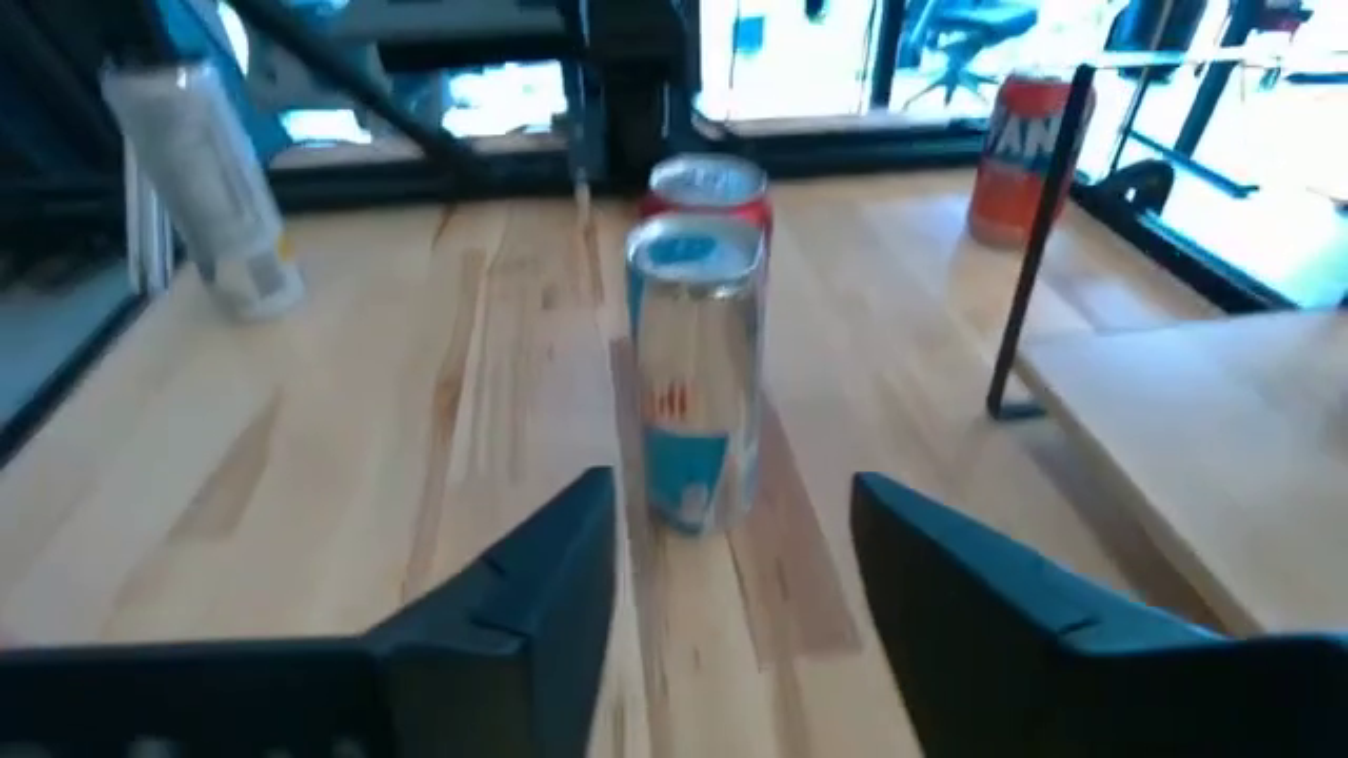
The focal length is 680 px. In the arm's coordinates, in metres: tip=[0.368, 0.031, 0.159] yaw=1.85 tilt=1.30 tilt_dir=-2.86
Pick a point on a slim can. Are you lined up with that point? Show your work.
Slim can: pixel (694, 380)
Going straight down, the gripper lands: below the image
Offset right in the image: about -0.010 m
Offset up in the image: about 0.133 m
Image right, in the arm's axes = (cos(yaw), sin(yaw)) = (cos(1.85), sin(1.85)) = (-0.276, 0.961)
Image up, in the arm's axes = (-sin(yaw), cos(yaw)) = (-0.961, -0.276)
Move = offset right * image right + offset up * image up = -0.010 * (-0.276, 0.961) + 0.133 * (-0.961, -0.276) = (-0.125, -0.046) m
New position = tip + move = (0.368, 0.031) + (-0.125, -0.046) = (0.243, -0.015) m
Length of the move = sqrt((-0.125)^2 + (-0.046)^2) = 0.133 m
Lined up (within 0.02 m)? 0.133 >= 0.02, so no
